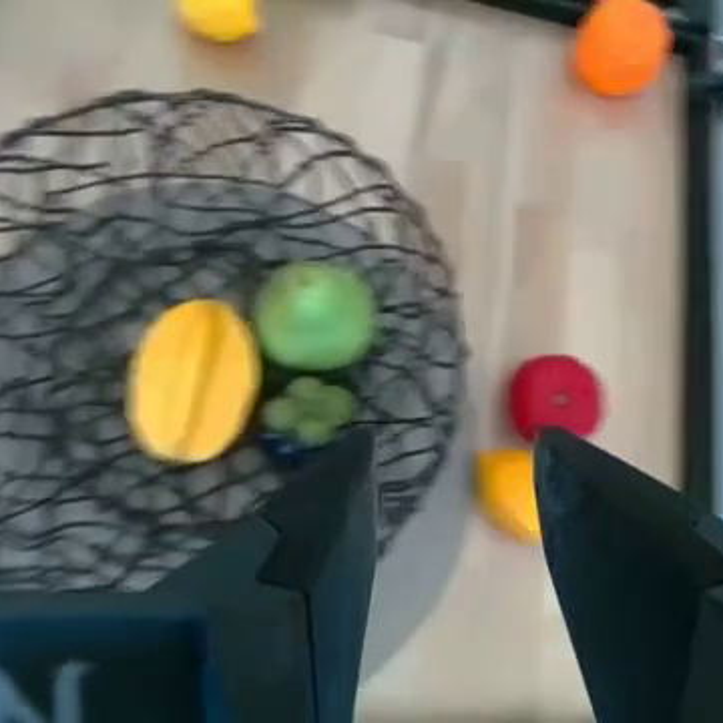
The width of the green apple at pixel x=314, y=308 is 8 cm.
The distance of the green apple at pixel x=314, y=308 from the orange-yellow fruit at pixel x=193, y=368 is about 8 cm.
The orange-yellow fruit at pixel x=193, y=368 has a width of 8 cm.
